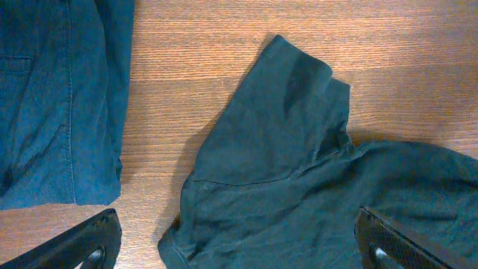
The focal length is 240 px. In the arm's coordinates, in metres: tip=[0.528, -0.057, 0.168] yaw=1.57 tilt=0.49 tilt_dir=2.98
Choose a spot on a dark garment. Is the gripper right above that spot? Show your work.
Dark garment: pixel (282, 179)
Going straight down, the gripper lands at: (225, 170)
Gap right in the image ≈ 0.063 m
Gap up in the image ≈ -0.011 m
Image right, in the arm's axes = (cos(yaw), sin(yaw)) = (cos(1.57), sin(1.57)) = (0.001, 1.000)
Image up, in the arm's axes = (-sin(yaw), cos(yaw)) = (-1.000, 0.001)
Move = gap right · image right + gap up · image up = 0.063 · (0.001, 1.000) + (-0.011) · (-1.000, 0.001) = (0.011, 0.063) m
Goal = tip + move = (0.528, -0.057) + (0.011, 0.063) = (0.539, 0.006) m
Distance to move = √(0.011² + 0.063²) = 0.064 m
Lined up (within 0.02 m)? 0.064 ≥ 0.02, so no
